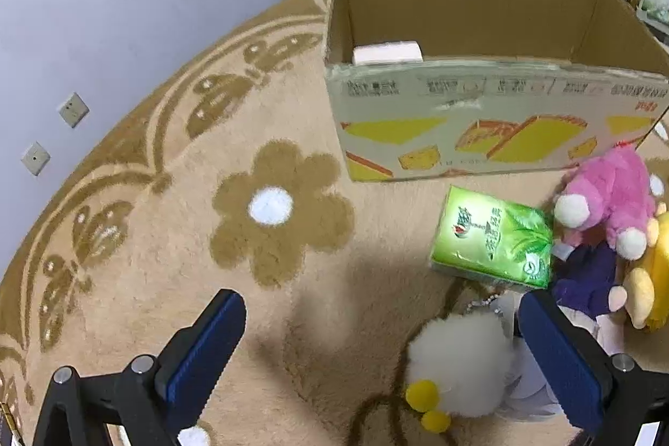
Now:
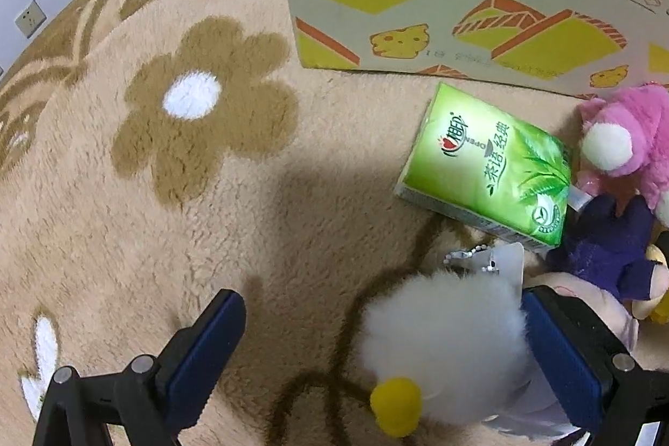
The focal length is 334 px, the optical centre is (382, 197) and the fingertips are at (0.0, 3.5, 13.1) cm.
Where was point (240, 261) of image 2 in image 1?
[327, 322]
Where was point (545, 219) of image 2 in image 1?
[533, 270]
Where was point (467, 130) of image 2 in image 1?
[471, 217]
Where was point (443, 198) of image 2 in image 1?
[459, 266]
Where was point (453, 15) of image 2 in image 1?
[453, 137]
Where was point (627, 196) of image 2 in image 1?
[597, 241]
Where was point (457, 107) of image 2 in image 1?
[463, 202]
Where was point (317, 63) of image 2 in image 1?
[363, 178]
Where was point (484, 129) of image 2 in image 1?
[483, 215]
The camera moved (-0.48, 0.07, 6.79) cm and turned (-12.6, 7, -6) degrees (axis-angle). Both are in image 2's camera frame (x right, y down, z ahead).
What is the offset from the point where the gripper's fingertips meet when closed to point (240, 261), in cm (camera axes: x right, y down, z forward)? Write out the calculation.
In image 1: (327, 322)
Lens distortion: too large to triangulate
Depth by eye ≈ 13.2 cm
Right of the camera ≈ -6.1 cm
Down from the camera ≈ 2.8 cm
Offset = (right, down, depth) - fingertips = (-6.1, 2.8, 13.2) - (0.0, 3.5, 13.1) = (-6.1, -0.7, 0.1) cm
Between the fingers? no
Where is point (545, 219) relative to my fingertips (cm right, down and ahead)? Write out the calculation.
In image 1: (533, 270)
Lens distortion: large, but it has little effect on this depth
Corrected for the turn = (533, 270) rotated by (12.6, -7, 6) degrees = (479, 206)
Parallax in x = 479 - 545 = -66 px
Pixels from centre = 479 - 382 = 97 px
Depth = (focal length × move right - pixels from centre × move ahead) / parallax = (334 × (-0.48) - 97 × 6.79) / (-66) = (-160.32 - 658.63) / (-66) = -818.95 / (-66) = 12.4 cm
Right of the camera ≈ 6.6 cm
Down from the camera ≈ 0.9 cm
Offset = (right, down, depth) - fingertips = (6.6, 0.9, 12.4) - (0.0, 3.5, 13.1) = (6.6, -2.6, -0.7) cm
Between the fingers? no
